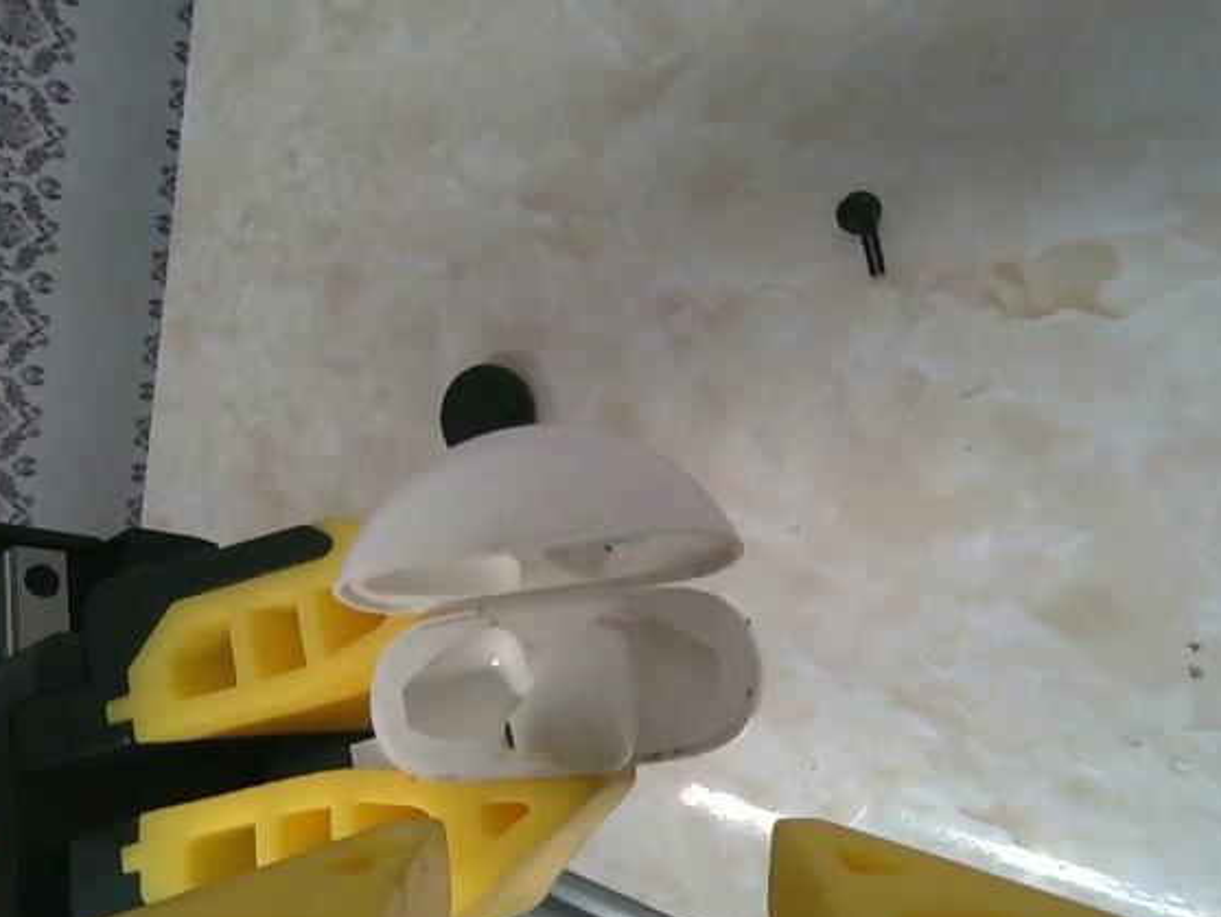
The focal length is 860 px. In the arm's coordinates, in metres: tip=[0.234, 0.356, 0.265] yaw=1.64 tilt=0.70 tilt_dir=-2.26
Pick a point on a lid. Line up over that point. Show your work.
Lid: at (528, 508)
Spot straight below the gripper: (973, 634)
Offset right in the picture ≈ -0.007 m
Offset up in the picture ≈ 0.038 m
Picture right, in the arm's axes = (cos(yaw), sin(yaw)) = (cos(1.64), sin(1.64)) = (-0.069, 0.998)
Picture up, in the arm's axes = (-sin(yaw), cos(yaw)) = (-0.998, -0.069)
Move = offset right × picture right + offset up × picture up = -0.007 × (-0.069, 0.998) + 0.038 × (-0.998, -0.069) = (-0.037, -0.010) m
Goal = tip + move = (0.234, 0.356) + (-0.037, -0.010) = (0.197, 0.346) m
Distance to move = √((-0.037)² + (-0.010)²) = 0.038 m
Lined up before moving (within 0.02 m)? 0.038 ≥ 0.02, so no
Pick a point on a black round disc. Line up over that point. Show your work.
Black round disc: at (489, 399)
Spot straight below the gripper: (973, 634)
Offset right in the picture ≈ -0.204 m
Offset up in the picture ≈ 0.099 m
Picture right, in the arm's axes = (cos(yaw), sin(yaw)) = (cos(1.64), sin(1.64)) = (-0.069, 0.998)
Picture up, in the arm's axes = (-sin(yaw), cos(yaw)) = (-0.998, -0.069)
Move = offset right × picture right + offset up × picture up = -0.204 × (-0.069, 0.998) + 0.099 × (-0.998, -0.069) = (-0.085, -0.210) m
Goal = tip + move = (0.234, 0.356) + (-0.085, -0.210) = (0.149, 0.146) m
Distance to move = √((-0.085)² + (-0.210)²) = 0.227 m
Lined up before moving (within 0.02 m)? 0.227 ≥ 0.02, so no
